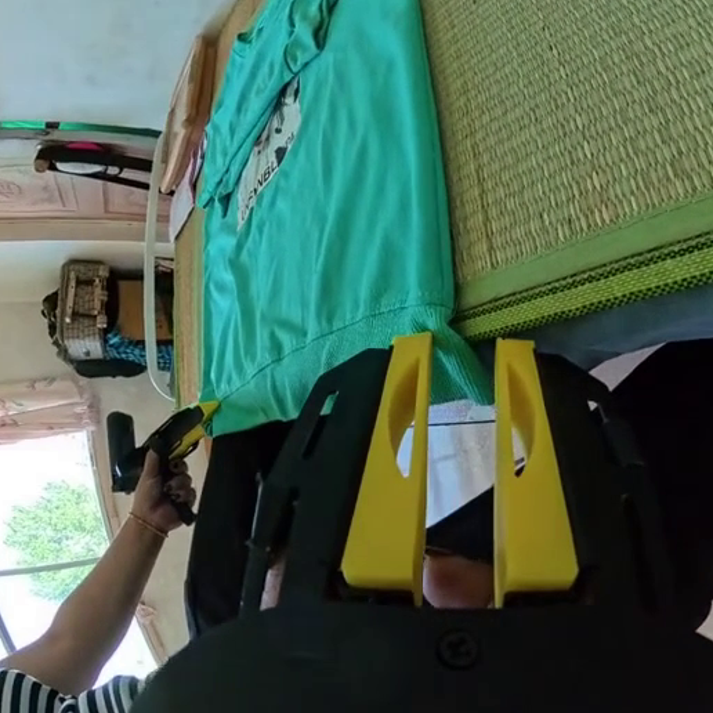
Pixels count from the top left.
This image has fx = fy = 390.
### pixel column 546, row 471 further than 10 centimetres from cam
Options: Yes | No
No

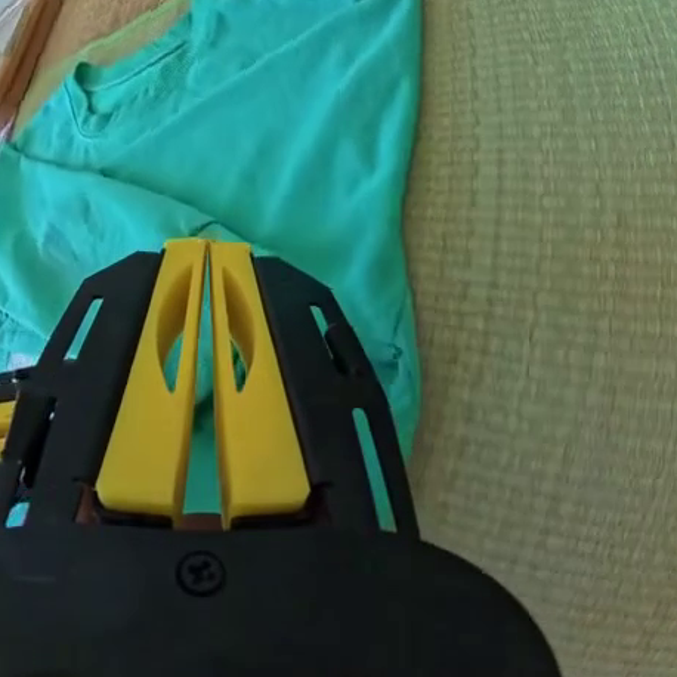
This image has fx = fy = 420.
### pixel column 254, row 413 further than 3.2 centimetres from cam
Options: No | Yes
Yes

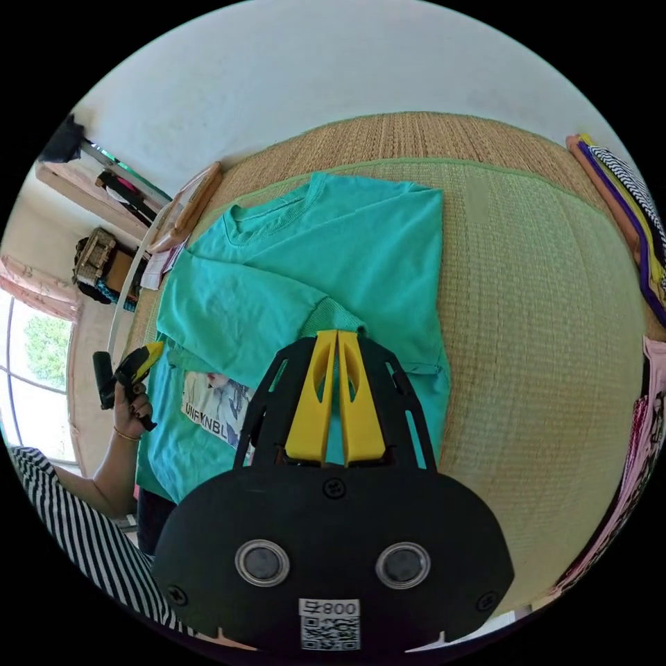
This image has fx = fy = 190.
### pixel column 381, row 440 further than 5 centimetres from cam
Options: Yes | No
Yes

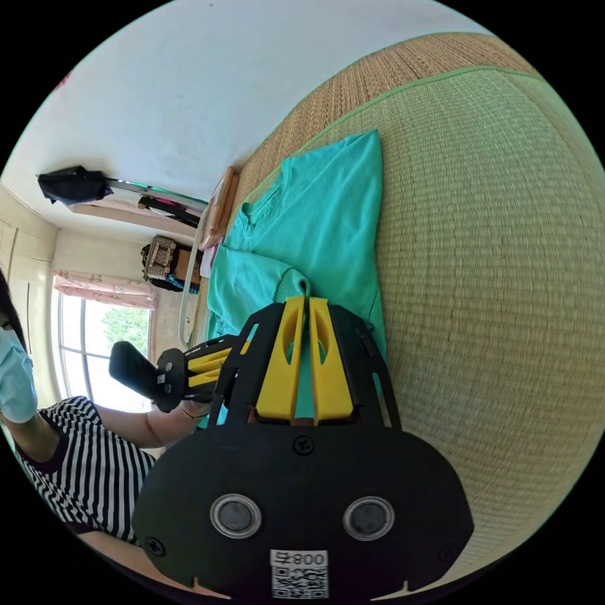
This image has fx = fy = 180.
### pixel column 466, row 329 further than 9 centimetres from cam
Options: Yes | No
Yes

